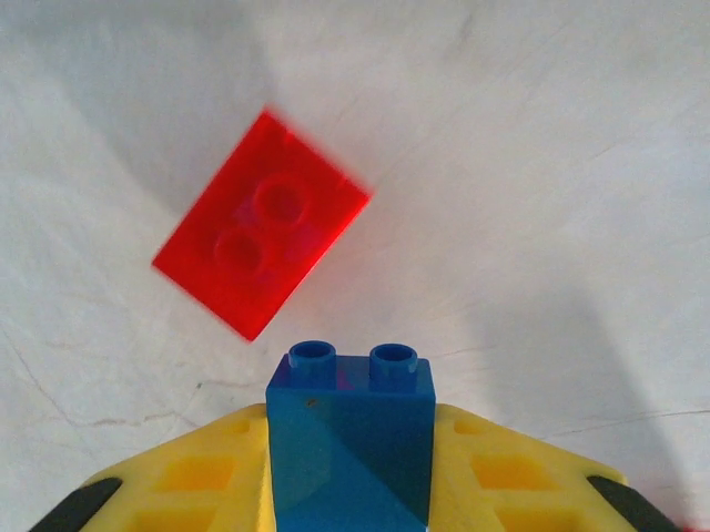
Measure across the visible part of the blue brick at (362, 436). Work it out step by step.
Real size ≈ 3.0 cm
Edges: (270, 436), (433, 436)
Apparent size = 433 − 270 = 163 px
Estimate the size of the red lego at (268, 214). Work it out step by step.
Real size ≈ 4.6 cm
Edges: (200, 301), (317, 153)
Apparent size = √((317 − 200)² + (301 − 153)²) = 189 px
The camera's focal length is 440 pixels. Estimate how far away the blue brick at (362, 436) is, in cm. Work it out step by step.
Distance from the camera = focal length × real size ÷ apparent size = 440 × 3.0 ÷ 163 = 8.1 cm
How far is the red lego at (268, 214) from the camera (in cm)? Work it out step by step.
Distance from the camera = focal length × real size ÷ apparent size = 440 × 4.6 ÷ 189 = 10.7 cm
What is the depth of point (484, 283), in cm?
12.6
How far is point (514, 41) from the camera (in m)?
0.113
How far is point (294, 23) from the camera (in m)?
0.115
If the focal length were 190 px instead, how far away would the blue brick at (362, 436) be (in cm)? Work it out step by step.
Distance from the camera = focal length × real size ÷ apparent size = 190 × 3.0 ÷ 163 = 3.5 cm
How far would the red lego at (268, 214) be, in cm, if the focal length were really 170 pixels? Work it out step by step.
Distance from the camera = focal length × real size ÷ apparent size = 170 × 4.6 ÷ 189 = 4.1 cm
